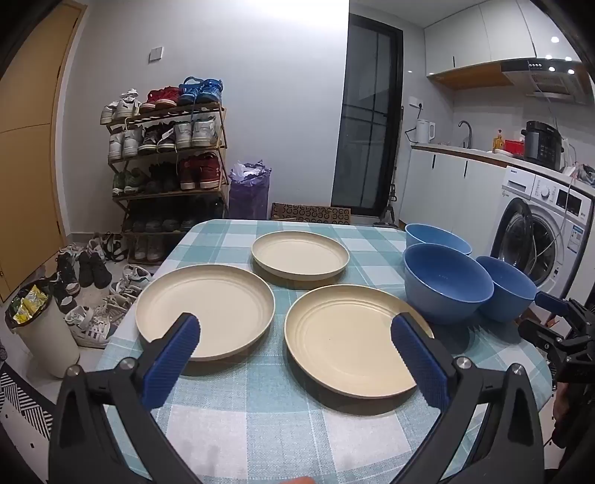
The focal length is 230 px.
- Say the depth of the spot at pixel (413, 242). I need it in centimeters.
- Roughly 41.9 centimeters from the viewpoint.
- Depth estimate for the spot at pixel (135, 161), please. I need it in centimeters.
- 106.0 centimeters.
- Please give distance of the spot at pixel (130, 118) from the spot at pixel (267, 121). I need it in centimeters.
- About 77.4 centimeters apart.
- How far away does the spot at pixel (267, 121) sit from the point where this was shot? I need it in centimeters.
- The depth is 114.6 centimeters.
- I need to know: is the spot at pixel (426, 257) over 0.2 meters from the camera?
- yes
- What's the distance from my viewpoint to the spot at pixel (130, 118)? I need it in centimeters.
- Somewhere near 79.3 centimeters.
